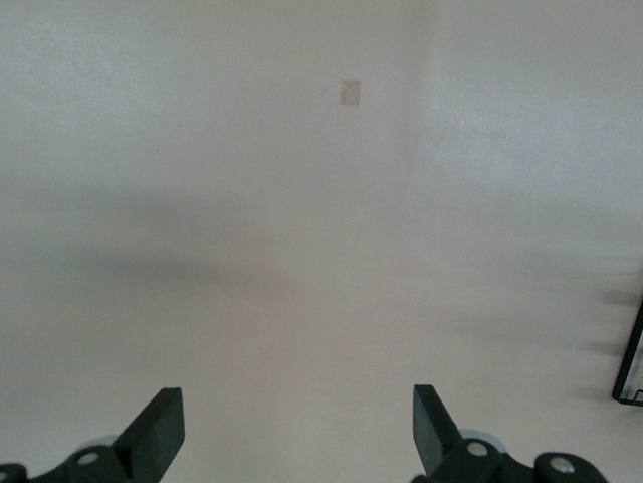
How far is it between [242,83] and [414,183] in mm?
248

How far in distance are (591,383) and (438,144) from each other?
42.6cm

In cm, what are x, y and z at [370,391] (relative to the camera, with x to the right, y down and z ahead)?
(6.7, 21.3, 56.7)

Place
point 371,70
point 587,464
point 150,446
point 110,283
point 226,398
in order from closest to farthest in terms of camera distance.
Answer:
1. point 587,464
2. point 150,446
3. point 371,70
4. point 110,283
5. point 226,398

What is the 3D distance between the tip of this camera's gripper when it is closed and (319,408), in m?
0.443

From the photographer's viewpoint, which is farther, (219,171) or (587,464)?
(219,171)

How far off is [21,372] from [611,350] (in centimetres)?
84.8

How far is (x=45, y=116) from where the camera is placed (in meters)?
0.475

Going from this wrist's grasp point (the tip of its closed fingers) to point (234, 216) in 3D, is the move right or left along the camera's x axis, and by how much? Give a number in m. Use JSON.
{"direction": "left", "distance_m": 0.107}

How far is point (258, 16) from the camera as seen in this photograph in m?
0.457

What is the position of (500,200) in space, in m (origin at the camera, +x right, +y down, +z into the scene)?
(0.232, -0.059, 0.512)

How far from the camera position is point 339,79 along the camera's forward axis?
0.474 meters

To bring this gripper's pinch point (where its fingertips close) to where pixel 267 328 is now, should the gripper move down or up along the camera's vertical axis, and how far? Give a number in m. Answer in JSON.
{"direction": "down", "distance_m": 0.053}

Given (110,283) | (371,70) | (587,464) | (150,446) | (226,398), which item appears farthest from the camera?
(226,398)

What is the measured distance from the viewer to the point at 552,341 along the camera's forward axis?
1.829 feet

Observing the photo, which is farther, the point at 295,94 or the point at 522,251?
the point at 522,251

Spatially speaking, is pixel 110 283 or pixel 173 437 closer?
pixel 173 437

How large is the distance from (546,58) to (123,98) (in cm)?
52.1

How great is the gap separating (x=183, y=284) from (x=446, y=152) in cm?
38.7

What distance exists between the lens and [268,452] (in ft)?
1.917

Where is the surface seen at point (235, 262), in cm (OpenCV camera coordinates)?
(-11.9, 2.2, 52.0)

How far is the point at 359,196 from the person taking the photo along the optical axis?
0.506m

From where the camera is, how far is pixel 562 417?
585mm

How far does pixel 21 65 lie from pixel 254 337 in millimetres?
440

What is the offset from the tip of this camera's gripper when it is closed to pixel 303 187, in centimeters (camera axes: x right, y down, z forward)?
(-1.6, -13.7, 33.7)

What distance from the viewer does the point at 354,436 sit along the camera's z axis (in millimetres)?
582

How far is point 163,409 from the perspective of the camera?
0.432ft
